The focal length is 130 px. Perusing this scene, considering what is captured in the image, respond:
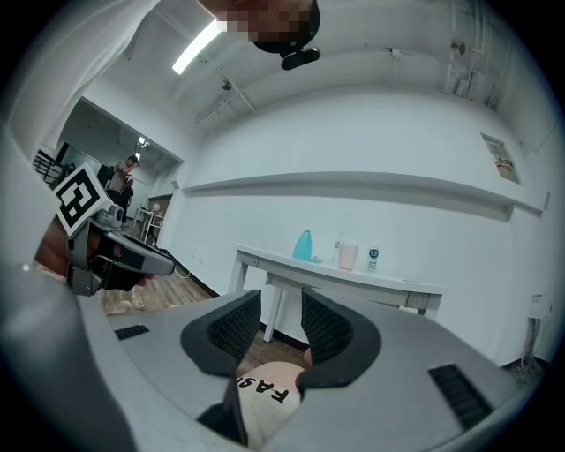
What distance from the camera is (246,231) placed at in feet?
4.596

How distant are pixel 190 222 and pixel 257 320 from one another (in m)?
2.491

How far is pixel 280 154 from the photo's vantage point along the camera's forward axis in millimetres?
1302

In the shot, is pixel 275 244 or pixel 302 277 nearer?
pixel 302 277

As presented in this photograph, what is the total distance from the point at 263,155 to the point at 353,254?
1386mm

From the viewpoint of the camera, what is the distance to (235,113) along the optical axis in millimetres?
2049

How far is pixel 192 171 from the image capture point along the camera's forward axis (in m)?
2.321

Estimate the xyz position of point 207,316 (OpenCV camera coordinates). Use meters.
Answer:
(-0.043, 0.054, 0.062)

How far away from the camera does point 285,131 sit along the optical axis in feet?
4.544

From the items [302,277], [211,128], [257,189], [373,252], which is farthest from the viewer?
[211,128]

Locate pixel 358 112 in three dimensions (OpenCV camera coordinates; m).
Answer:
(0.797, -1.147, 1.021)

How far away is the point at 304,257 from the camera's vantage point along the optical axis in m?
0.554

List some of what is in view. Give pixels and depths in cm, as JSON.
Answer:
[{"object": "white bench", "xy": [396, 282], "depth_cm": 28.3}, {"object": "teal plastic container", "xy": [303, 246], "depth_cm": 56.7}]

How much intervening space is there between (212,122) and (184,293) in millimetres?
3215

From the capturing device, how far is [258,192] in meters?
1.486

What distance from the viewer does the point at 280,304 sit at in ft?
3.306

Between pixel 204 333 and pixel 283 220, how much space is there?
3.917 ft

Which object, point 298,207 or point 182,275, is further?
point 182,275
